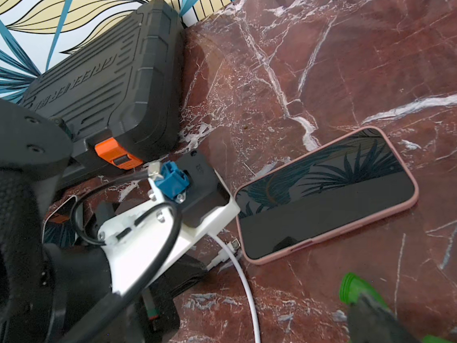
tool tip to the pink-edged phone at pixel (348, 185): 6.5 in
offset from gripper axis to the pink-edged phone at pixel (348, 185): right by 3.7 in / down by 1.5 in
